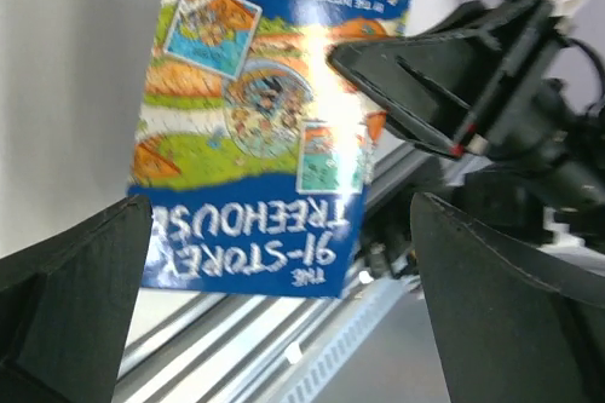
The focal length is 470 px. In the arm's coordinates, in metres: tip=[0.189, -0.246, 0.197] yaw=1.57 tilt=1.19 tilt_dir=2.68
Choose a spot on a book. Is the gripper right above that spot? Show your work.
Book: at (252, 159)
Spot straight below the gripper: (52, 201)
Error right in the image ≈ 0.053 m
Error up in the image ≈ 0.021 m
Image right, in the arm's axes = (cos(yaw), sin(yaw)) = (cos(1.57), sin(1.57)) = (0.001, 1.000)
Image up, in the arm's axes = (-sin(yaw), cos(yaw)) = (-1.000, 0.001)
Move = error right · image right + error up · image up = 0.053 · (0.001, 1.000) + 0.021 · (-1.000, 0.001) = (-0.021, 0.053) m
Target = tip + move = (0.189, -0.246) + (-0.021, 0.053) = (0.168, -0.193) m
Length of the move = √((-0.021)² + 0.053²) = 0.057 m
Lined up (within 0.02 m)? 0.057 ≥ 0.02, so no
